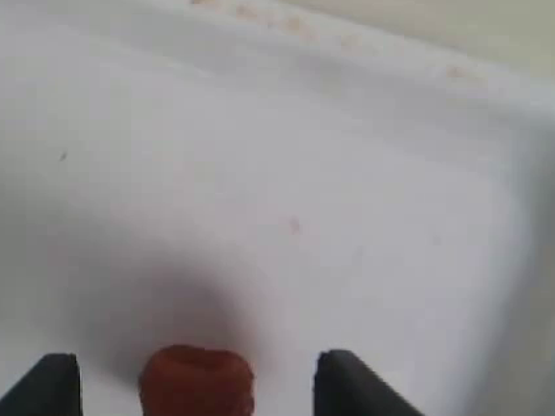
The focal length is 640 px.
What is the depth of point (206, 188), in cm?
13.8
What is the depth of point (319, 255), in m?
0.14
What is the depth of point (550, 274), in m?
0.13
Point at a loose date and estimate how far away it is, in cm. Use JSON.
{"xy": [196, 399], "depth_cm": 12.6}
